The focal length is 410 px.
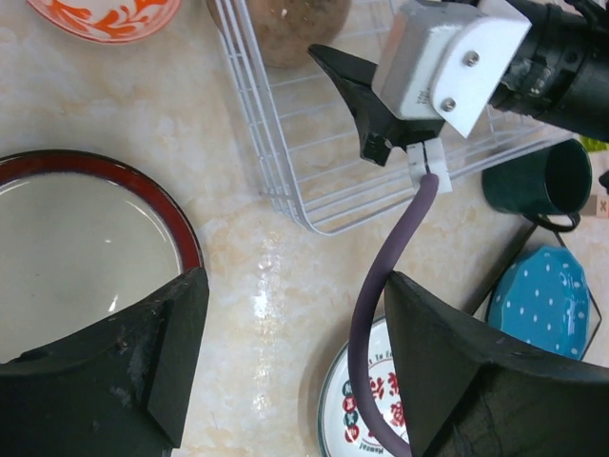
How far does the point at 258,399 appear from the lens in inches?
15.40

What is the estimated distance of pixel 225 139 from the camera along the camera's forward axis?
0.37m

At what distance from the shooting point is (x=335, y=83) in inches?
11.86

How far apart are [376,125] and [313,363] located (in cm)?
26.2

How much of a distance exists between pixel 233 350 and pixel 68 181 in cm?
20.2

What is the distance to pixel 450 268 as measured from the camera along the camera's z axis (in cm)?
50.3

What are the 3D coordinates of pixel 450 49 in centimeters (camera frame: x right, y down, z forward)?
(5.5, -6.8, 15.7)

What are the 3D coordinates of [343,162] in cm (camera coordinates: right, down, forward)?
(4.1, -6.9, 43.0)

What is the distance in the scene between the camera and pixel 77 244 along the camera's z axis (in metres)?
0.31

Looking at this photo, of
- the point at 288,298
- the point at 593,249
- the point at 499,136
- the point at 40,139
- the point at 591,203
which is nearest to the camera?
the point at 40,139

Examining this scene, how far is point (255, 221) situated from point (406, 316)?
0.28m

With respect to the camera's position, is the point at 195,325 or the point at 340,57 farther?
the point at 340,57

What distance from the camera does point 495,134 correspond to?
52.9cm

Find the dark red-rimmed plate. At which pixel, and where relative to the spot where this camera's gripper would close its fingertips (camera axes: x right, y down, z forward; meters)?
(45, 258), offset (-0.191, 0.003, 0.152)

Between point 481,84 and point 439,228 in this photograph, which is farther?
point 439,228

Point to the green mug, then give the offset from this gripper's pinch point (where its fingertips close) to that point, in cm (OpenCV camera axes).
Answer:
(540, 182), offset (25.8, -6.9, 29.9)

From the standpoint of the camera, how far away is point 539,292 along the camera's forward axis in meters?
0.54

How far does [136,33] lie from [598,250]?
69.7cm

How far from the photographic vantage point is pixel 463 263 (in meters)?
0.51
